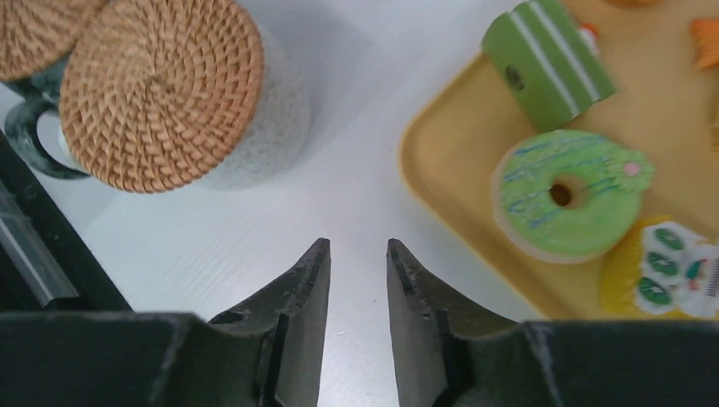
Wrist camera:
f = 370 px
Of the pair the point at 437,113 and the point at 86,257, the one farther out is the point at 86,257.
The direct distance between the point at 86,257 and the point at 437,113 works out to 26.6 centimetres.
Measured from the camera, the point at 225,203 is 24.2 centimetres away.
